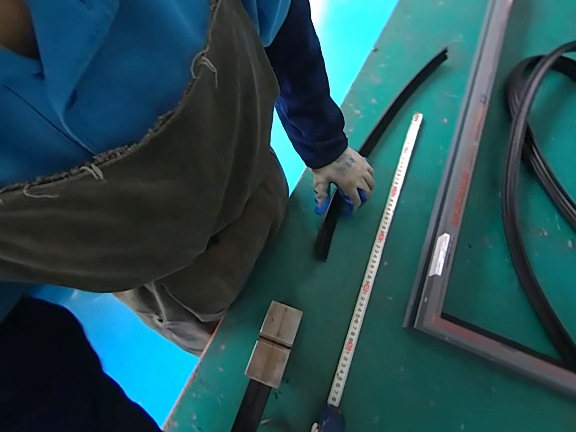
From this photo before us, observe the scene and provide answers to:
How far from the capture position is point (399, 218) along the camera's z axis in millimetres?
567

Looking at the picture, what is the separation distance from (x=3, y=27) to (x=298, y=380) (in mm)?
495

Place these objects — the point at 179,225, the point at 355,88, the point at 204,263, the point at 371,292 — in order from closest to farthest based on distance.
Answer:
the point at 179,225 < the point at 204,263 < the point at 371,292 < the point at 355,88

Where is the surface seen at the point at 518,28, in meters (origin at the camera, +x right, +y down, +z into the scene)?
(0.603, -0.489, 0.774)

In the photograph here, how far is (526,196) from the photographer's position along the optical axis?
0.565 meters

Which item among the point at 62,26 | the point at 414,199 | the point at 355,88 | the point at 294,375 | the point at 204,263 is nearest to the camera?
the point at 62,26

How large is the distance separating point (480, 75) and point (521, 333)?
0.518 m

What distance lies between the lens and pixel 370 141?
64.2 cm

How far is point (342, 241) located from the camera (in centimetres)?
55.0

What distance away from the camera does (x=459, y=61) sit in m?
0.694

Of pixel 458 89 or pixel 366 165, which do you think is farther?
pixel 458 89

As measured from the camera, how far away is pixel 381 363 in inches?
18.98

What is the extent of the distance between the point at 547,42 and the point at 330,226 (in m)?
0.769

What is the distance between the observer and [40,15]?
11.7 cm

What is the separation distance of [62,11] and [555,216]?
29.63 inches

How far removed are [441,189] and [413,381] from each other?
0.342m

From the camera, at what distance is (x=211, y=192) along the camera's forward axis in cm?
23.8

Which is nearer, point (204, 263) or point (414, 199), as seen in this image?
point (204, 263)

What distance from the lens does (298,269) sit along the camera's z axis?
529 millimetres

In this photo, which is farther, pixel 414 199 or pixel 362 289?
pixel 414 199

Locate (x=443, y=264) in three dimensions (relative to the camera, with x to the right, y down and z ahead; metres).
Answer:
(0.240, 0.074, 0.457)

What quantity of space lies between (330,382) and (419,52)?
0.749 metres

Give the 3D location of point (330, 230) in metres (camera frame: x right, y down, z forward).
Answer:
(0.080, 0.027, 0.548)
